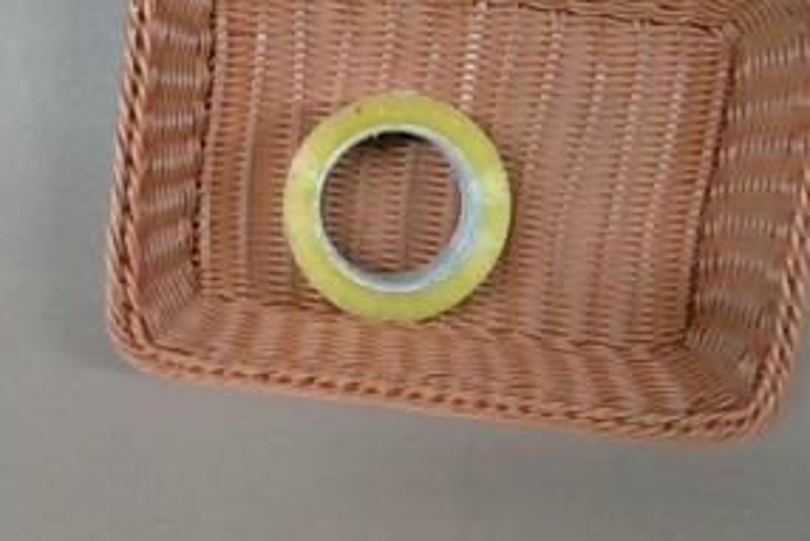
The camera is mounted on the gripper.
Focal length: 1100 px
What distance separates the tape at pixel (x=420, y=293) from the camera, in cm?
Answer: 57.7 centimetres from the camera.
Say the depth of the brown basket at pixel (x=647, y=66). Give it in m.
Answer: That's 0.582 metres.
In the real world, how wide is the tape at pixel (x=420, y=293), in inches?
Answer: The tape at pixel (x=420, y=293): about 4.6 inches.
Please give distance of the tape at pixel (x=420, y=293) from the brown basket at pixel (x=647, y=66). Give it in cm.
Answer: Just about 17.1 centimetres.
